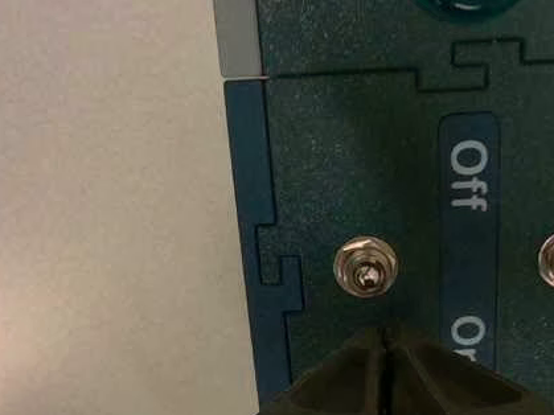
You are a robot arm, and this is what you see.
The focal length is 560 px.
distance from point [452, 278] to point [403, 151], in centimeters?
Estimated: 3.6 cm.
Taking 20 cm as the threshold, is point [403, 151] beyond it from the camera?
nope
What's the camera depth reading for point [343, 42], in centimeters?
It's roughly 13.5 cm from the lens.
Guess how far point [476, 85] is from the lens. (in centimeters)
13.3 cm.
